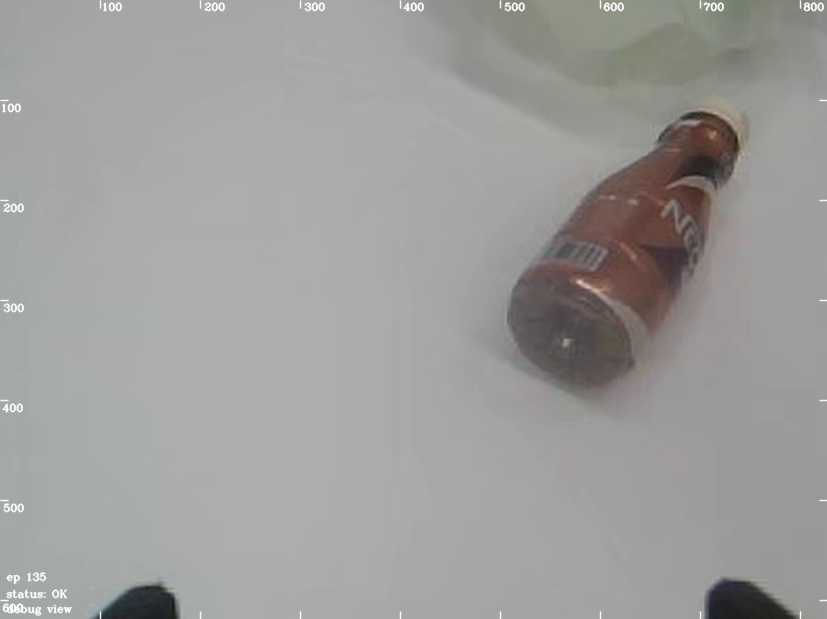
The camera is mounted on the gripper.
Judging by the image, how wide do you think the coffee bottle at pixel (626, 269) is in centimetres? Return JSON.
{"answer_cm": 5.3}
